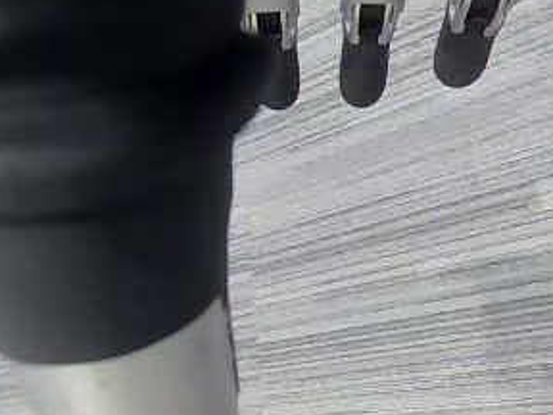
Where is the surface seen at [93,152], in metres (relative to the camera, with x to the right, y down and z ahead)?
(-0.016, -0.005, 0.051)

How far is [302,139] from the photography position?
771mm

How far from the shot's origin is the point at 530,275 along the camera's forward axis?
0.565m

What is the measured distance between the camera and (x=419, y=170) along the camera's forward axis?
660 mm

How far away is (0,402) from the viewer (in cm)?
107.1

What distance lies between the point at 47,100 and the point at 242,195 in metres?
0.766

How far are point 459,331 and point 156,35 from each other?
0.591 m

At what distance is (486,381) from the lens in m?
0.563

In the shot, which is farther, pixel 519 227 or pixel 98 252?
pixel 519 227

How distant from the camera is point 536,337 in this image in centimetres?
54.9

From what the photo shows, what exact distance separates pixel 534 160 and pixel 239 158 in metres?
0.399

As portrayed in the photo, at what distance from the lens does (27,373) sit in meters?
0.062

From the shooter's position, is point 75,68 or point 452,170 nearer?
point 75,68

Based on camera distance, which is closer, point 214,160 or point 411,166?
point 214,160

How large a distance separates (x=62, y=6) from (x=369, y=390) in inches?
24.95

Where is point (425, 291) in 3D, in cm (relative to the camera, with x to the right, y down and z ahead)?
(16.0, 8.9, 62.1)

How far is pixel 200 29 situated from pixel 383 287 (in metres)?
0.619

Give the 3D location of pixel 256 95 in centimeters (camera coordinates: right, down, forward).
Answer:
(-0.2, -1.2, 6.2)

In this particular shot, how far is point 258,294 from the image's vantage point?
2.483 ft

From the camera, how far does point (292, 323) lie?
712mm

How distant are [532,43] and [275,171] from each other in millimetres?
338
